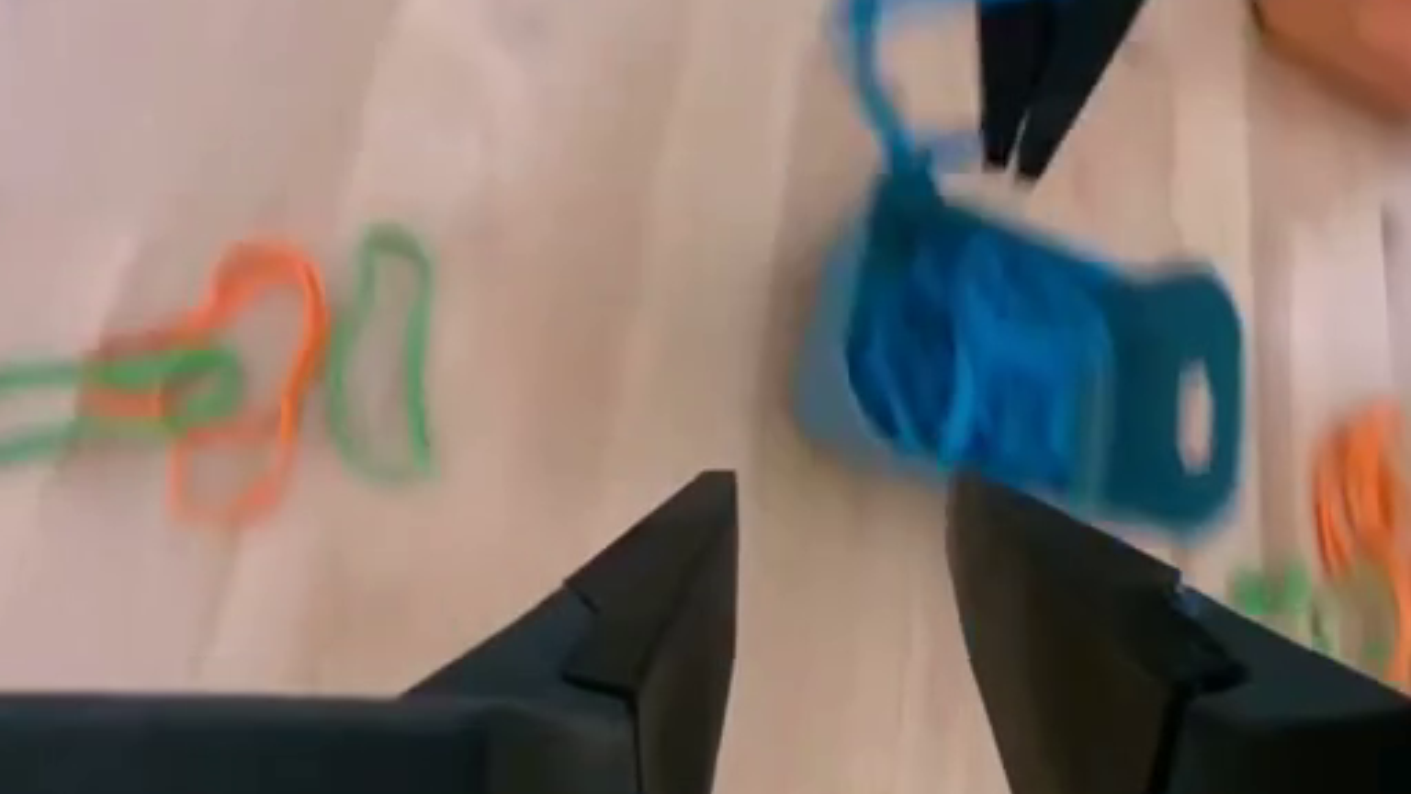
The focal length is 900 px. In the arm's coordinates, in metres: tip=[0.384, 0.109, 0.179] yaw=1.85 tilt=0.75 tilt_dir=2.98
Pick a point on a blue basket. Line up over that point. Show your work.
Blue basket: pixel (1010, 376)
Spot straight below the gripper: (583, 608)
Offset right in the image ≈ 0.134 m
Offset up in the image ≈ 0.077 m
Image right, in the arm's axes = (cos(yaw), sin(yaw)) = (cos(1.85), sin(1.85)) = (-0.276, 0.961)
Image up, in the arm's axes = (-sin(yaw), cos(yaw)) = (-0.961, -0.276)
Move = offset right × image right + offset up × image up = 0.134 × (-0.276, 0.961) + 0.077 × (-0.961, -0.276) = (-0.111, 0.108) m
New position = tip + move = (0.384, 0.109) + (-0.111, 0.108) = (0.273, 0.217) m
Distance to move = √((-0.111)² + 0.108²) = 0.155 m
Lined up to begin with (within 0.02 m)? 0.155 ≥ 0.02, so no
